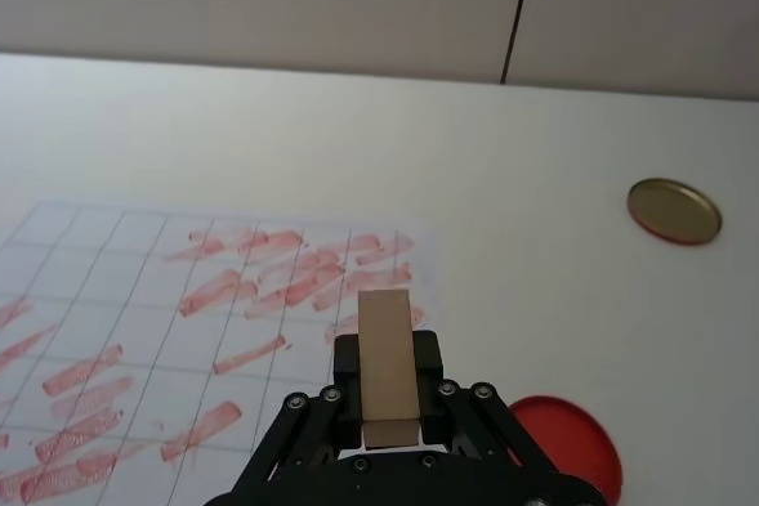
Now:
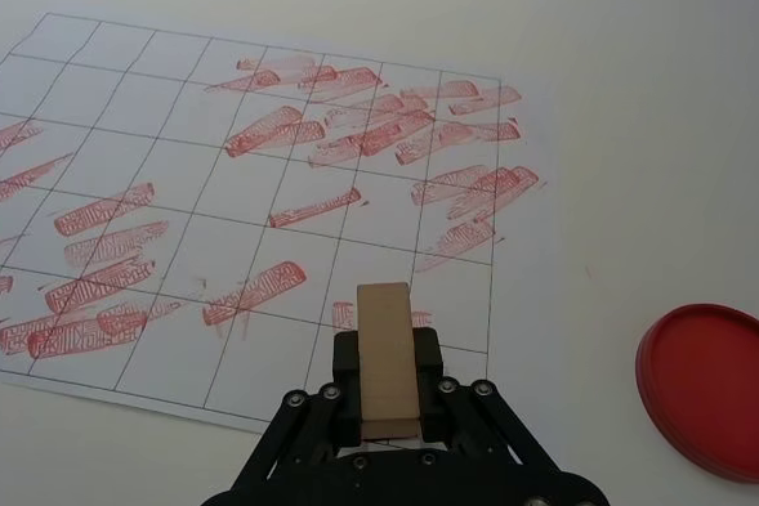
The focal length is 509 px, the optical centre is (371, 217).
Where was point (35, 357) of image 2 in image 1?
[26, 501]
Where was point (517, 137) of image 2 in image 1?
[409, 279]
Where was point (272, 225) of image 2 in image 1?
[216, 372]
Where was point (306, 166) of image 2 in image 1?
[243, 319]
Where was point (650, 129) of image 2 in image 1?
[513, 263]
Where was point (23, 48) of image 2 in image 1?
[19, 236]
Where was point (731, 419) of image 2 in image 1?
hidden
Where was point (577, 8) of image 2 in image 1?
[459, 164]
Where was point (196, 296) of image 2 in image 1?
[155, 438]
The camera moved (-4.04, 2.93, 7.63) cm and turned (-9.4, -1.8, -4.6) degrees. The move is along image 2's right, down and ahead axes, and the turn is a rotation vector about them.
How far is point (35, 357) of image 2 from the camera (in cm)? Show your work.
In image 1: (26, 501)
Lens distortion: small
Without the rotation = (26, 501) rotated by (9.4, 1.8, 4.6) degrees = (54, 371)
Disparity in x = 54 − 35 = 19 px
Pixels from centre = 54 − 371 = -317 px
Depth = (focal length × move right − pixels from centre × move ahead) / disparity = (509 × (-4.04) − (-317) × 7.63) / 19 = (-2056.36 − (-2418.71)) / 19 = 362.35 / 19 = 19.1 cm
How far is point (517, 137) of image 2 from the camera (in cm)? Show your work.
In image 1: (409, 279)
Lens distortion: small
Without the rotation = (409, 279) rotated by (9.4, 1.8, 4.6) degrees = (423, 199)
Disparity in x = 423 − 517 = -94 px
Pixels from centre = 423 − 371 = 52 px
Depth = (focal length × move right − pixels from centre × move ahead) / disparity = (509 × (-4.04) − 52 × 7.63) / (-94) = (-2056.36 − 396.76) / (-94) = -2453.12 / (-94) = 26.1 cm
